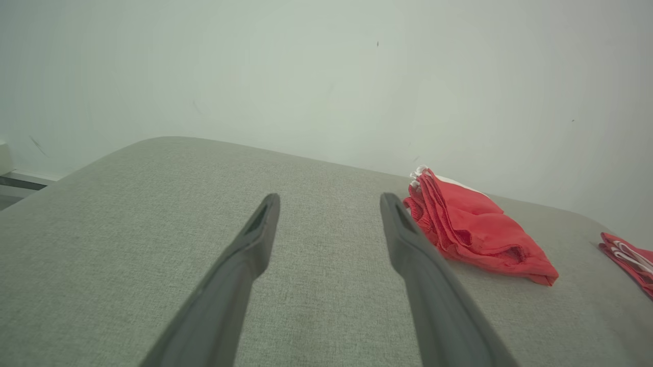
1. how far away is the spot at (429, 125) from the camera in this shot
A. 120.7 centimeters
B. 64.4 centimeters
B
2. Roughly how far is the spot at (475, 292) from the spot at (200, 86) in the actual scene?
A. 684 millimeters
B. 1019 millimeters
A
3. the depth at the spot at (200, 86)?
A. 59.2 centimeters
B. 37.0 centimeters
A
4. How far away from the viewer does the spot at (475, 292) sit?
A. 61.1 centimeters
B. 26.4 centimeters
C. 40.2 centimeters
B
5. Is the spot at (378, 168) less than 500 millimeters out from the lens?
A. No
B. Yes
A
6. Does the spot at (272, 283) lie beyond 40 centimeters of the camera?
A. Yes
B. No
B
